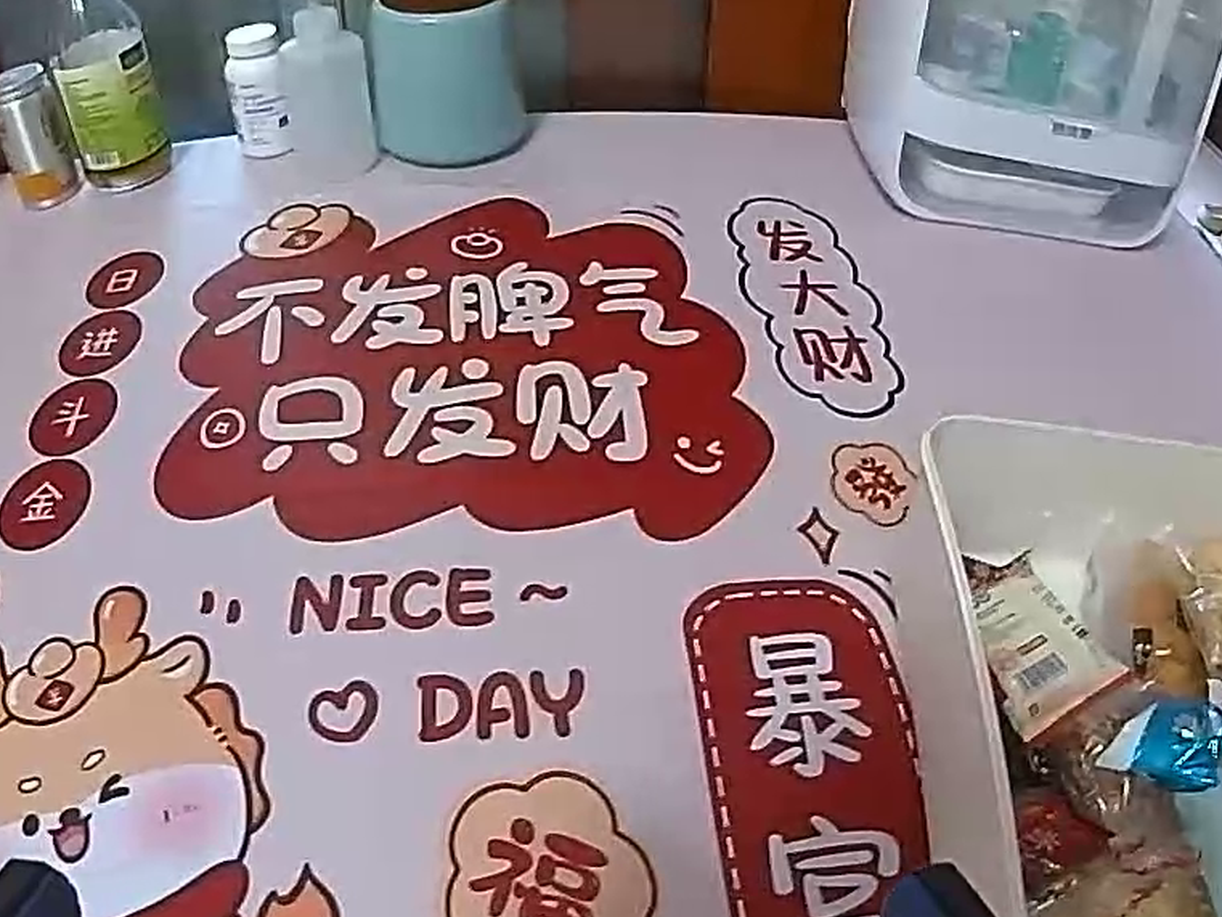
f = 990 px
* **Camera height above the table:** 0.35 metres
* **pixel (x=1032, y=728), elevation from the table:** 0.04 metres
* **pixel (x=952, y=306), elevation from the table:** 0.00 metres
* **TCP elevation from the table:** 0.23 metres
